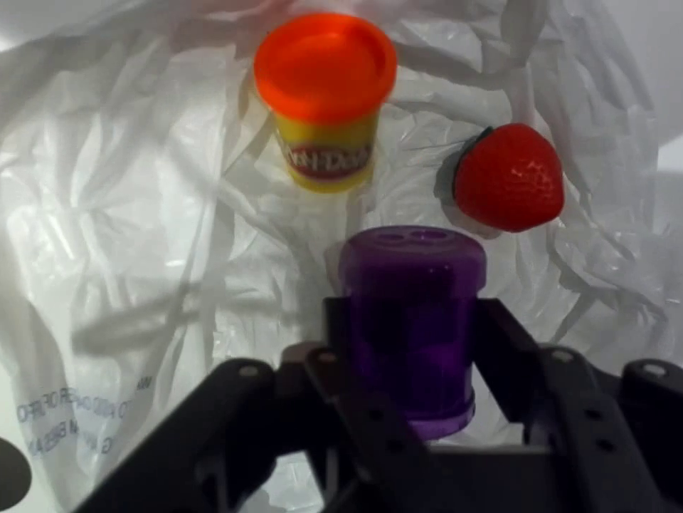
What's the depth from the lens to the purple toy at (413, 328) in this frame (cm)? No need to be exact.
15
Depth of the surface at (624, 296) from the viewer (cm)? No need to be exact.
27
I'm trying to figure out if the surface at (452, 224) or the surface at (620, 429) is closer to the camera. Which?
surface at (620, 429)
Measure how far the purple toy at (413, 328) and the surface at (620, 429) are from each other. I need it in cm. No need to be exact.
6
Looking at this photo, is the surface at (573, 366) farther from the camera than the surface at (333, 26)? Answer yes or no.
no
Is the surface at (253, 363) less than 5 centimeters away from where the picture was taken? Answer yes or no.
no
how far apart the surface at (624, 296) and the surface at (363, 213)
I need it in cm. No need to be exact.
14
